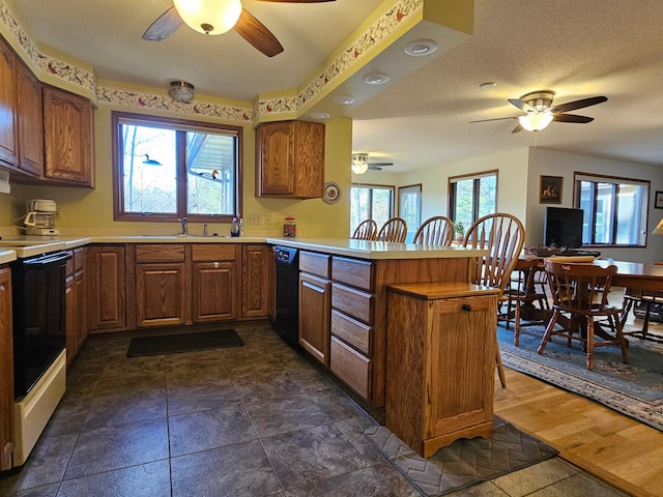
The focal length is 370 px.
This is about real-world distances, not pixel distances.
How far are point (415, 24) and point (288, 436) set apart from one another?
2.10m

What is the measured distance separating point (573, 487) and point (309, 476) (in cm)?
99

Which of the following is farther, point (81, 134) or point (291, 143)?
point (291, 143)

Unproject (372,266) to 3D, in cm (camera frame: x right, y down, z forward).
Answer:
(20, 9, 177)

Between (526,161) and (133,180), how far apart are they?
17.8 feet

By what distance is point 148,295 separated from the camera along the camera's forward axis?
312 cm

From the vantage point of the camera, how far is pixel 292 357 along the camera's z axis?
273cm

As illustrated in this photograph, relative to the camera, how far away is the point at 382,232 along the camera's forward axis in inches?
156

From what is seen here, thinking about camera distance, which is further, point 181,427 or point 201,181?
point 201,181

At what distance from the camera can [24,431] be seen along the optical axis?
1449mm

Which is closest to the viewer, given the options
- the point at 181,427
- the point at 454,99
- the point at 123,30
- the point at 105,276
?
the point at 181,427

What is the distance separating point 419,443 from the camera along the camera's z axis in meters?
1.56

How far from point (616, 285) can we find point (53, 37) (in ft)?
14.7

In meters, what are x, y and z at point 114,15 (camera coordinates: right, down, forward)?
(-1.36, -1.47, 2.33)

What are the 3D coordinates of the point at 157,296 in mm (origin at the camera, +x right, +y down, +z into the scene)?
(-1470, 408, 3143)

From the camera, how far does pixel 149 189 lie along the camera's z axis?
3.63 metres

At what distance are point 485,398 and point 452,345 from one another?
1.12 ft

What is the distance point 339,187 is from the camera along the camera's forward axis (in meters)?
4.17

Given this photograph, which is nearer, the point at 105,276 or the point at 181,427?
the point at 181,427

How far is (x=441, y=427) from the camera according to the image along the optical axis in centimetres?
158

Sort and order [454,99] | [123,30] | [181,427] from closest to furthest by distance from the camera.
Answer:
1. [181,427]
2. [123,30]
3. [454,99]

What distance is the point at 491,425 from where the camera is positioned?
1.71m

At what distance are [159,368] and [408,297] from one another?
6.03 feet
